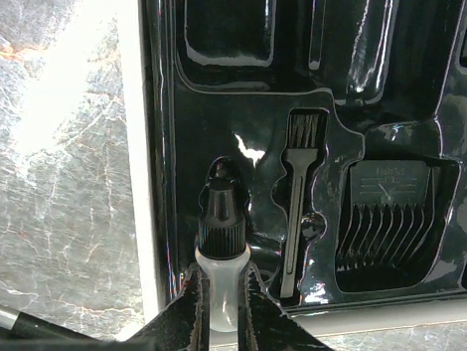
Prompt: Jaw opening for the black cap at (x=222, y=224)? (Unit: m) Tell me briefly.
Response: Probably around 0.014 m.

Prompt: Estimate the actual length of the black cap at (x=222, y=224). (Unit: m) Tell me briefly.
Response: I'd guess 0.026 m.

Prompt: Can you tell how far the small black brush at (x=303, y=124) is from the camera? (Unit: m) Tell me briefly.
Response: Looks like 0.142 m.

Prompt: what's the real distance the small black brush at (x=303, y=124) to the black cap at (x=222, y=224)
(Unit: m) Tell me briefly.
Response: My estimate is 0.050 m.

